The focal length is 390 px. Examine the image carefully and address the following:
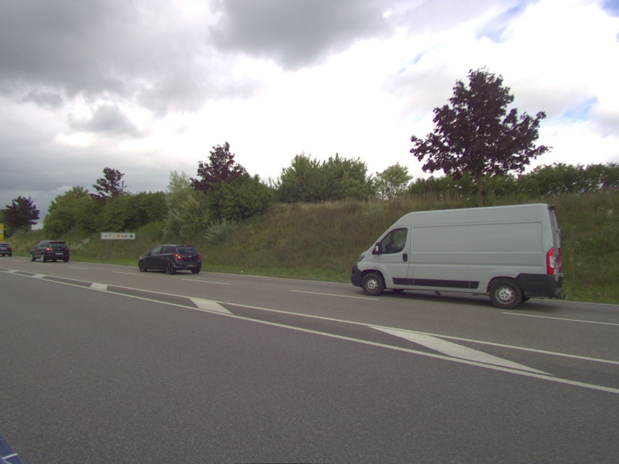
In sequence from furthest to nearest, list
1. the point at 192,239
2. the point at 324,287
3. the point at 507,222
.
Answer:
the point at 192,239 > the point at 324,287 > the point at 507,222

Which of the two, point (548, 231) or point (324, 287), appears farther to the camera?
point (324, 287)

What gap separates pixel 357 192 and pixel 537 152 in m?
13.9

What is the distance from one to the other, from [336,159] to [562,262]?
30538mm

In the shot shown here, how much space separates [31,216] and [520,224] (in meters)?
83.9

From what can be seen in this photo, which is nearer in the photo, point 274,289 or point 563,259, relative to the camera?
point 563,259

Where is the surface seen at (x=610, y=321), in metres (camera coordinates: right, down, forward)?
(5.83, 1.70, 7.92)

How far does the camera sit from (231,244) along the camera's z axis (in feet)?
88.3

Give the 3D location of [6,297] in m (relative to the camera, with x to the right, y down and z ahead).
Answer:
(-7.83, 1.66, 9.48)

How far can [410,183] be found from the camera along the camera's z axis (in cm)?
3068

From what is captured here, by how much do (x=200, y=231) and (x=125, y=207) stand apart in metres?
13.0

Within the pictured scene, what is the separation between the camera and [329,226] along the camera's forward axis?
24.7 metres

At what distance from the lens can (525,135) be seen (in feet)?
61.3

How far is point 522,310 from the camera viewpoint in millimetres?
9104

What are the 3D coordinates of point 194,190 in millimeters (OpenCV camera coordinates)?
(-9680, -3333, 31705)

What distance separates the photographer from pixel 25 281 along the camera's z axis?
549 inches

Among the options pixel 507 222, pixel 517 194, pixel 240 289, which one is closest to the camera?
pixel 507 222

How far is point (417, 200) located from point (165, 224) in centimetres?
2346

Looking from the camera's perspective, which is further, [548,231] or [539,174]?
[539,174]

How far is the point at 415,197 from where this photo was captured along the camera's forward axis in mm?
27337

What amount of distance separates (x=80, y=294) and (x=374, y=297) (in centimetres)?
833

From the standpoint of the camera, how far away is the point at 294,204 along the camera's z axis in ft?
114

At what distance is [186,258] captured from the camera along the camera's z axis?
18030mm
